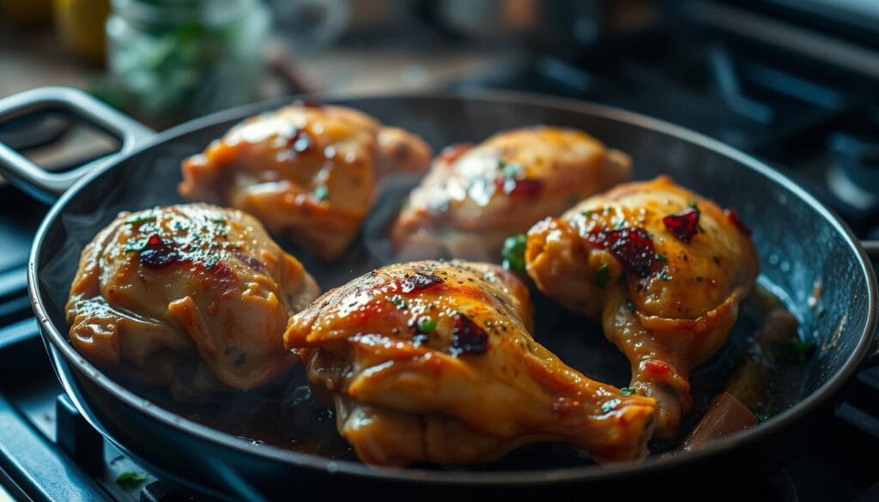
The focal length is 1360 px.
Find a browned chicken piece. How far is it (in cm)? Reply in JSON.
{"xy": [452, 369], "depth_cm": 50.5}
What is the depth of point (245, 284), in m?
0.57
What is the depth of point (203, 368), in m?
0.57
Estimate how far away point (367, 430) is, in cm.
50.8
